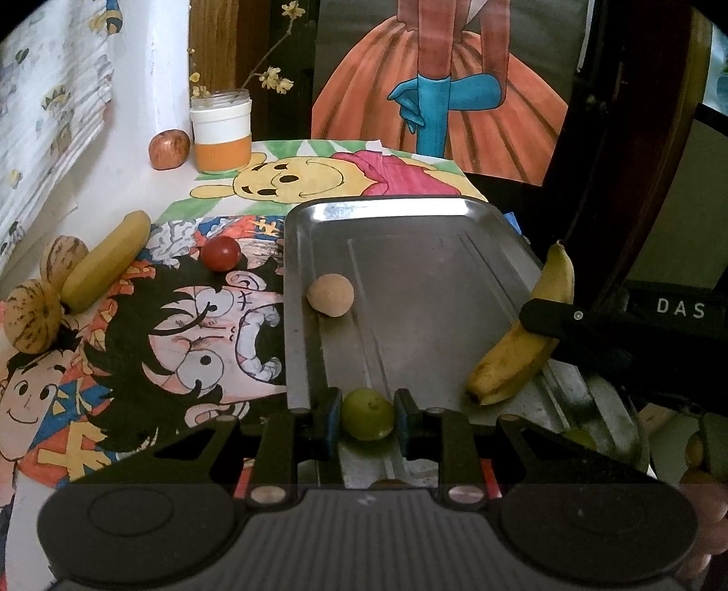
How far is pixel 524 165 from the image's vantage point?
0.726m

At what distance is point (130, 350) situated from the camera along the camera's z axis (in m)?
0.179

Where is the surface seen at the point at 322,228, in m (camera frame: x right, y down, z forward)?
(-0.040, -0.077, 0.292)

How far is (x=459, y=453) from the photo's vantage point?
76mm

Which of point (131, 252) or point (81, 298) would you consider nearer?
point (81, 298)

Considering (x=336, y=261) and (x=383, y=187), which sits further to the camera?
(x=383, y=187)

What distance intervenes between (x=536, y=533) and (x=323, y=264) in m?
0.235

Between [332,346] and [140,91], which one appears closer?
[332,346]

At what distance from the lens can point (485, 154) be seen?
708 millimetres

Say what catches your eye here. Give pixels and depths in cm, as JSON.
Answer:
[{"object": "metal tray", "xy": [410, 212], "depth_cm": 31.6}, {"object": "cherry tomato", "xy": [220, 253], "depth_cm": 23.3}, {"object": "tabletop", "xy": [123, 182], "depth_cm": 35.5}, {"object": "small green fruit", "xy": [368, 415], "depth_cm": 14.4}, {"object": "round tan fruit", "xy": [330, 295], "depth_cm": 20.5}]

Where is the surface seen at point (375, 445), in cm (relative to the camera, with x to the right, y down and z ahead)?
(0.4, 6.5, 15.8)

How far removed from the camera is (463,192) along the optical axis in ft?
1.333

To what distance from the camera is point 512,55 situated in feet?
1.722

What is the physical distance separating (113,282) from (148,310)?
0.192ft

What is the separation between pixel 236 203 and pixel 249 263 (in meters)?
0.117

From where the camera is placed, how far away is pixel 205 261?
0.773 ft

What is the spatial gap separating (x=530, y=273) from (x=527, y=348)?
119mm

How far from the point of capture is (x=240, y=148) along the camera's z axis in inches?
15.11
